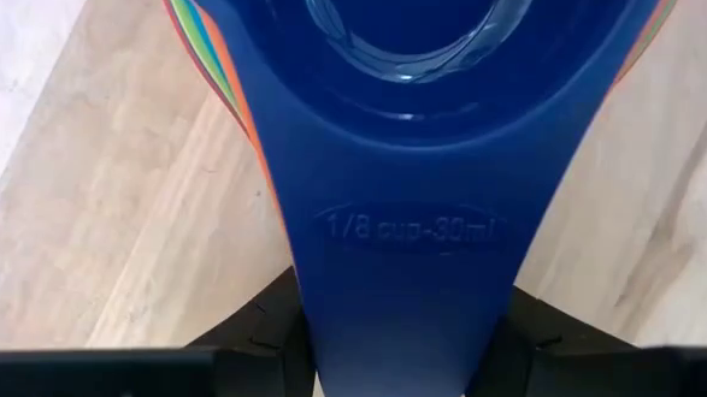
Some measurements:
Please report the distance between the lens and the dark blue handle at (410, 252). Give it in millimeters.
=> Somewhere near 63 millimeters.
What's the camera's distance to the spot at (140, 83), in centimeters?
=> It's 11.9 centimeters away.
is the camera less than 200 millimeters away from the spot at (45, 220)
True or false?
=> True.
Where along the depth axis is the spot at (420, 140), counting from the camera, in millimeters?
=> The camera is 53 millimeters from the spot at (420, 140).
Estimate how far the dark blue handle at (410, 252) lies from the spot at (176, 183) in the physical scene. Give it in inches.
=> Approximately 3.3 inches.
